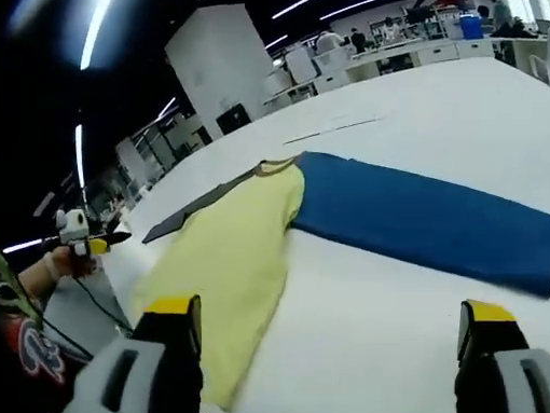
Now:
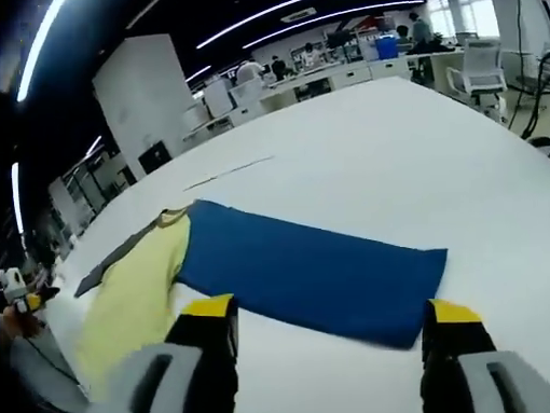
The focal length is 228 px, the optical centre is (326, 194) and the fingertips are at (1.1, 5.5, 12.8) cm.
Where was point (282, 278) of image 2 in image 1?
[419, 225]
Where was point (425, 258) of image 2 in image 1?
out of view
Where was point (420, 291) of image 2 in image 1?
out of view
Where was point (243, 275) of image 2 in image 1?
[374, 222]
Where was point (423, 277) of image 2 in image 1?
out of view
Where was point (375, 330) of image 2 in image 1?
[514, 277]
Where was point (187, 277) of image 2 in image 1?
[306, 223]
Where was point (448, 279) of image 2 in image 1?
out of view
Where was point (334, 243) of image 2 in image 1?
[467, 197]
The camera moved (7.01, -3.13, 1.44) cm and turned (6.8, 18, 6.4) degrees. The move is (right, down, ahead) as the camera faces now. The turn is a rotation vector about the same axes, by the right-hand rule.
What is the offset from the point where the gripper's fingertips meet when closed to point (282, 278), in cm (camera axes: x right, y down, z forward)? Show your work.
In image 1: (419, 225)
Lens distortion: too large to triangulate
Depth ≈ 20.3 cm
Right of the camera ≈ -4.3 cm
Down from the camera ≈ 8.0 cm
From the fingertips = (right, down, depth) - fingertips = (-4.3, 8.0, 20.3) - (1.1, 5.5, 12.8) = (-5.4, 2.5, 7.5) cm
Would the fingertips close on that exact spot? no
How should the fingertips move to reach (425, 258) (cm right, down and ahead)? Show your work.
In image 1: out of view, so can't triangulate
Depth ≈ 17.0 cm
Right of the camera ≈ 8.1 cm
Down from the camera ≈ 5.2 cm
From the fingertips = (right, down, depth) - fingertips = (8.1, 5.2, 17.0) - (1.1, 5.5, 12.8) = (7.0, -0.3, 4.2) cm
Would the fingertips close on that exact spot? no
